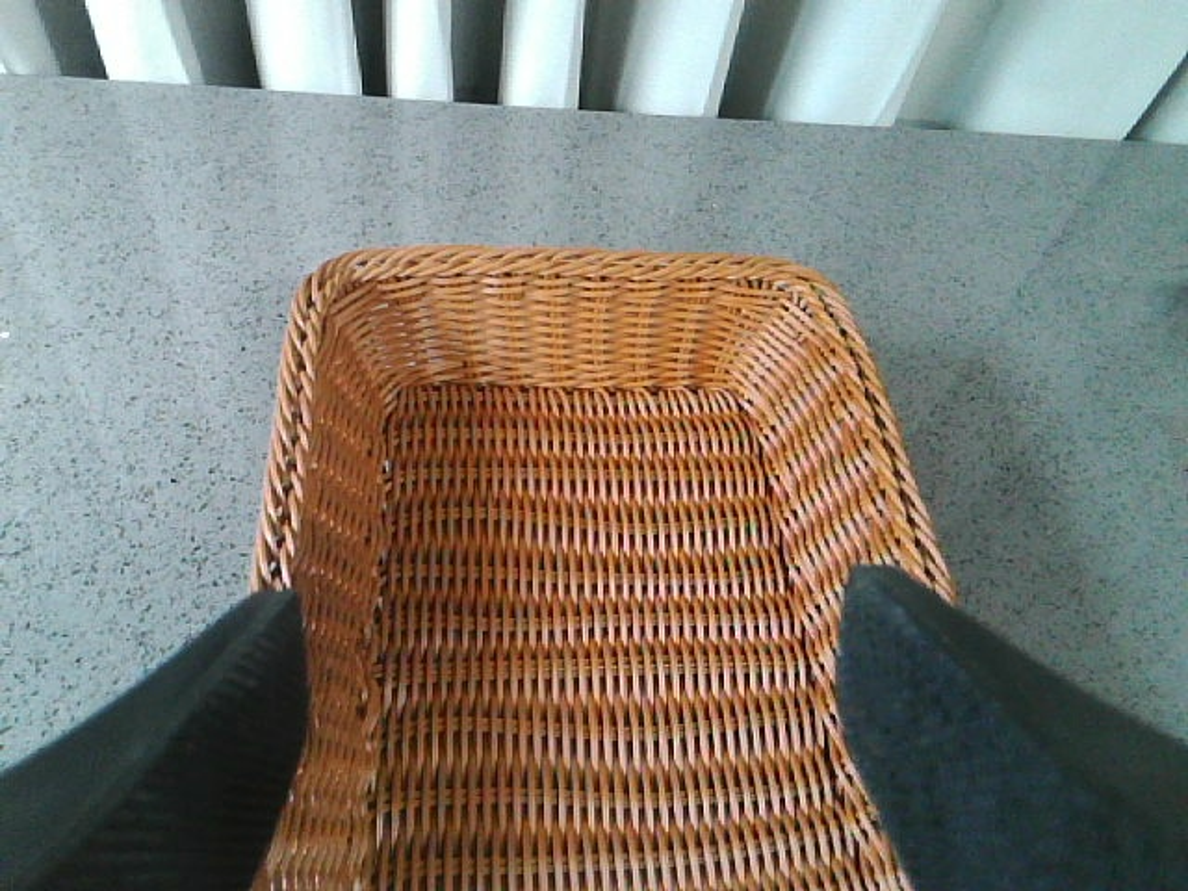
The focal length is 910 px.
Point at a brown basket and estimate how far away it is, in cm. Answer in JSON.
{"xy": [580, 487], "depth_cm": 39.9}
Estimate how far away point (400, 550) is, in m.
0.372
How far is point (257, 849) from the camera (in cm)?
9.0
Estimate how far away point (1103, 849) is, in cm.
6.5
